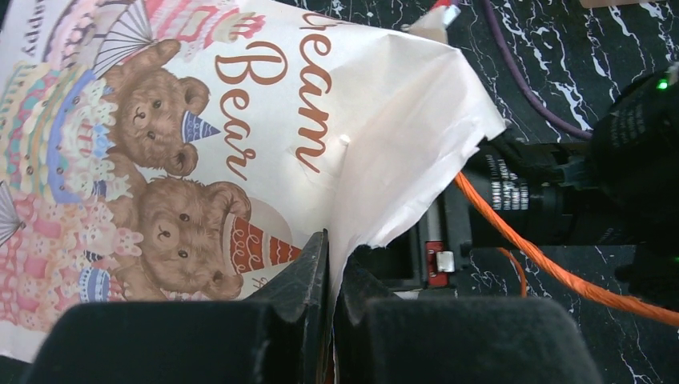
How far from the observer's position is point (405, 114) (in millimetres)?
123

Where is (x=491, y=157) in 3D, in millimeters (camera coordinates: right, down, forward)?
(79, -19, 172)

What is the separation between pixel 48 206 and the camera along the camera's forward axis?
16.9 cm

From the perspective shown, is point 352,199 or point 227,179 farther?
point 227,179

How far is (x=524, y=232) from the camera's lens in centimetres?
17.2

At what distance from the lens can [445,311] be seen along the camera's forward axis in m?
0.03

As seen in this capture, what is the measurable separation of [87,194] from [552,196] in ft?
0.73

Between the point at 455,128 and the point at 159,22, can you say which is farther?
the point at 159,22

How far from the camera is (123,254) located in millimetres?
158

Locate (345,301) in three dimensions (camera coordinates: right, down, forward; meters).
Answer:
(0.003, 0.023, 0.076)

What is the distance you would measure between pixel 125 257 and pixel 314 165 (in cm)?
9.9

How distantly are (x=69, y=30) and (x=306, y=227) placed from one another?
0.16 m

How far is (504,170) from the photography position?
16.8cm

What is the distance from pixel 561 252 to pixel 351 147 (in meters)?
0.30

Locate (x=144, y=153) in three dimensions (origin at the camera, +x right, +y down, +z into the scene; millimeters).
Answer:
(-86, -19, 157)

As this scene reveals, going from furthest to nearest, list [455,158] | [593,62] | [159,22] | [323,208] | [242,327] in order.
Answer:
[593,62] > [159,22] > [323,208] > [455,158] > [242,327]

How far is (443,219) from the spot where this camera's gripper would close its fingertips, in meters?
0.05

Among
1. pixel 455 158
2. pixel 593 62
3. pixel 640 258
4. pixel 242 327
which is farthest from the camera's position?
pixel 593 62

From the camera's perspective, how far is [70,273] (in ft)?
0.54

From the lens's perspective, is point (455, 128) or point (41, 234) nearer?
point (455, 128)

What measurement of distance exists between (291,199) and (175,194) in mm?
55

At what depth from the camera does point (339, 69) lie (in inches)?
5.37

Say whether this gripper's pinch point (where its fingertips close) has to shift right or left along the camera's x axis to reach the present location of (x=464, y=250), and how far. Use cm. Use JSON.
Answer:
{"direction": "right", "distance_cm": 6.0}

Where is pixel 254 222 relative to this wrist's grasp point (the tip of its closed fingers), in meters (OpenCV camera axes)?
(-0.031, -0.007, -0.003)

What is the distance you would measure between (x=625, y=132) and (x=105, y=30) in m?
0.23

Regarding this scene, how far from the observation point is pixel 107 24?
0.17 meters

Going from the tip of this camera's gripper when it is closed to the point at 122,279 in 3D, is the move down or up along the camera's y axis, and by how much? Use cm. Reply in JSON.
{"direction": "down", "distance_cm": 2.0}
